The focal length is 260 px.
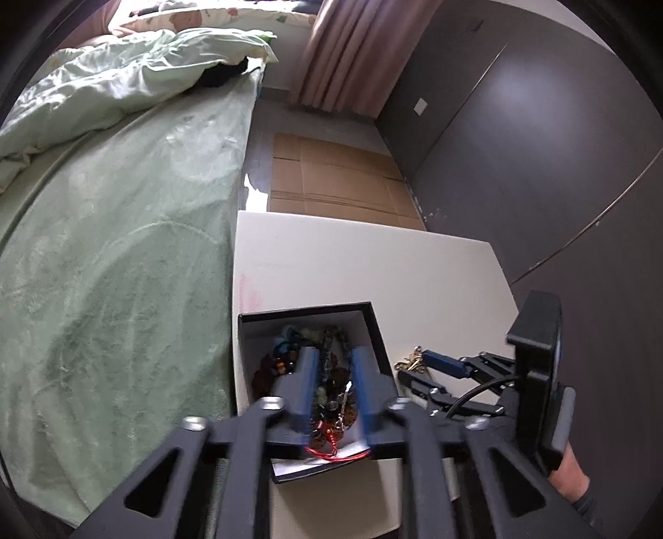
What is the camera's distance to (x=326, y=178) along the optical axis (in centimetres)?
104.7

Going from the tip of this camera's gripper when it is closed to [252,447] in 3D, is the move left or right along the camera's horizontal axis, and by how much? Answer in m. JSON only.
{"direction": "left", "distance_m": 0.021}

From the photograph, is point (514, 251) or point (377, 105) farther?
point (377, 105)

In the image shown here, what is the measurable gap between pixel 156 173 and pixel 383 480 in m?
0.45

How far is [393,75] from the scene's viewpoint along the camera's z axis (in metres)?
1.11

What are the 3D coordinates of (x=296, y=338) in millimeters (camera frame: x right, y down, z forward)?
(-28, 38, 189)

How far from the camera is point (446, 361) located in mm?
236

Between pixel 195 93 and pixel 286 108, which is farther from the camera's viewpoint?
pixel 286 108

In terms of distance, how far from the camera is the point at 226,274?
0.24 metres

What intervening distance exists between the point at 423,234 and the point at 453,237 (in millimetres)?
70

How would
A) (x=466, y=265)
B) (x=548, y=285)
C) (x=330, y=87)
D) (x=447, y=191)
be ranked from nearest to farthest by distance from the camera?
(x=466, y=265) < (x=548, y=285) < (x=447, y=191) < (x=330, y=87)

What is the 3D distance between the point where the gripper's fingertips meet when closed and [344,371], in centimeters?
8.0

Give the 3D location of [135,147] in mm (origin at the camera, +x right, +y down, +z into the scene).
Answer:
(-312, -222, 264)

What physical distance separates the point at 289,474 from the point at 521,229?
864 mm

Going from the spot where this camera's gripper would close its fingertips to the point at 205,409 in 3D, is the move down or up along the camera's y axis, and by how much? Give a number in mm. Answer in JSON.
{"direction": "down", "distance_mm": 65}

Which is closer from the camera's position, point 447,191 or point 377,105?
point 447,191

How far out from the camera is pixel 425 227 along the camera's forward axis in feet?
3.63

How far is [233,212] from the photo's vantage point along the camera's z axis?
294mm

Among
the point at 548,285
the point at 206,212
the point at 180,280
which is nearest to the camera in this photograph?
the point at 180,280

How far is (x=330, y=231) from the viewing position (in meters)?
0.30

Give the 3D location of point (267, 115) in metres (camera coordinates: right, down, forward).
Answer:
(-0.377, -0.983, 1.175)

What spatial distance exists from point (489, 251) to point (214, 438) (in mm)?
492

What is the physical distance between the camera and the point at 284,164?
1008 millimetres

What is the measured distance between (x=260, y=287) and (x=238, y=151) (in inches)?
10.28

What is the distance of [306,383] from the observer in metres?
0.09

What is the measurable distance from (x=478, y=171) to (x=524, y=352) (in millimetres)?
932

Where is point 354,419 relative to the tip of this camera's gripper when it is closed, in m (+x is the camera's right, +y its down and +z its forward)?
(0.019, 0.077, 0.066)
